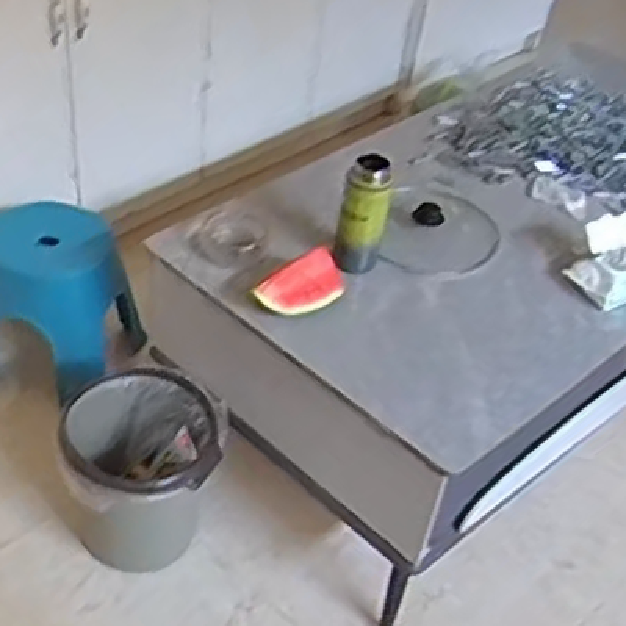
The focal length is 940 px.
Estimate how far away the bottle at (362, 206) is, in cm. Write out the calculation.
Edge pixels: (375, 153), (353, 274)
True size ~ 20.9 cm
Size in pixels = sqrt((375 - 353)**2 + (274 - 153)**2) = 123 px
Distance from the camera = focal length * true size / size in pixels = 940 * 20.9 / 123 = 159.7 cm
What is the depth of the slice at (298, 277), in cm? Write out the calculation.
Edge pixels: (261, 306), (336, 262)
True size ~ 14.2 cm
Size in pixels = sqrt((336 - 261)**2 + (306 - 262)**2) = 87 px
Distance from the camera = focal length * true size / size in pixels = 940 * 14.2 / 87 = 153.4 cm
